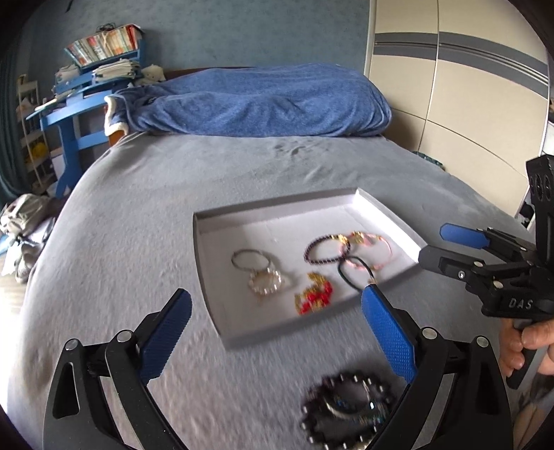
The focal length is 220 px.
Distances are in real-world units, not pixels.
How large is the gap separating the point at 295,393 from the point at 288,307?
0.092 meters

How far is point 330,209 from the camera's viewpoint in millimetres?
374

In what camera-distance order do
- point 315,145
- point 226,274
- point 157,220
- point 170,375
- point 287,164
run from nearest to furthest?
point 170,375
point 226,274
point 157,220
point 287,164
point 315,145

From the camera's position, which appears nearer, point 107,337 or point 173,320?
point 173,320

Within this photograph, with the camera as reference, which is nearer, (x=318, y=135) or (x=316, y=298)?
(x=316, y=298)

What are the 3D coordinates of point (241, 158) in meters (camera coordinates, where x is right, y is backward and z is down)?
(-0.095, -0.564, -0.179)

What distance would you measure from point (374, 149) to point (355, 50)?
57.47 inches

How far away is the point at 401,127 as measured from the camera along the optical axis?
4.650 ft

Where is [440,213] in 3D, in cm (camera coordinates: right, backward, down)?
(39.1, -41.6, -3.0)

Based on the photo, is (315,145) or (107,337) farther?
(315,145)

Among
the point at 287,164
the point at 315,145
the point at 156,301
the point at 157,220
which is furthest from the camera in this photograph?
the point at 315,145

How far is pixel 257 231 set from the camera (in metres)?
0.317

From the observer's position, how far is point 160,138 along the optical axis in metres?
0.755

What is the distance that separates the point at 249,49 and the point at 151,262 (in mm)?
1717

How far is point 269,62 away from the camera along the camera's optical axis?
1362 millimetres

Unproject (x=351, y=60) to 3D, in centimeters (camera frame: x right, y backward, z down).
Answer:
(67.9, -149.1, -151.8)

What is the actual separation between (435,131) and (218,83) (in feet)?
4.648

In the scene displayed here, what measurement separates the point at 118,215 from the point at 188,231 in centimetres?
16.0

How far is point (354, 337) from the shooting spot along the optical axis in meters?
0.188

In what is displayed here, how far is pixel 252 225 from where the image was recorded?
326 mm

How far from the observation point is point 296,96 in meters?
0.923

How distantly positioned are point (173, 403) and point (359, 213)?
38.3cm

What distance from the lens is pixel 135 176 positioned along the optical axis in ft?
1.480
